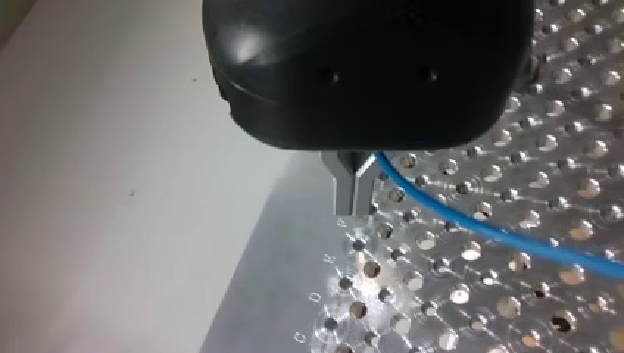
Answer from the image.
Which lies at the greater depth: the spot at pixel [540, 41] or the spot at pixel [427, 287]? the spot at pixel [540, 41]
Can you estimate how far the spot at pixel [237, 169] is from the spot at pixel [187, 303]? about 8.3 cm
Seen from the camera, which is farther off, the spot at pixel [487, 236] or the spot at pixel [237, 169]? the spot at pixel [237, 169]
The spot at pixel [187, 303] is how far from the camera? about 24.0 cm
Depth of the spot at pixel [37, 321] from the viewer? about 27.3 cm
